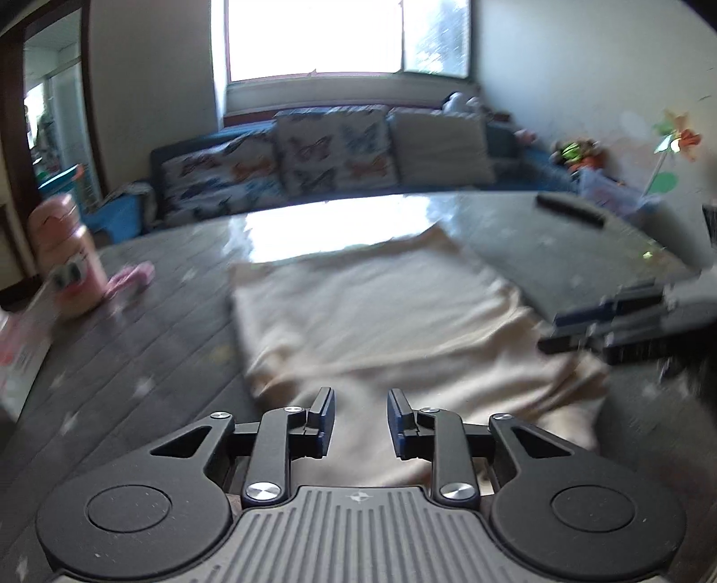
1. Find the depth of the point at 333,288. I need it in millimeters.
349 mm.
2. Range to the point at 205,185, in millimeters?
1425 mm.
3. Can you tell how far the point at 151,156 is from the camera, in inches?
55.5 in.
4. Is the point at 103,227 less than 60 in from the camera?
Yes.
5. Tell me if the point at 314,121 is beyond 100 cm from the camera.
Yes.
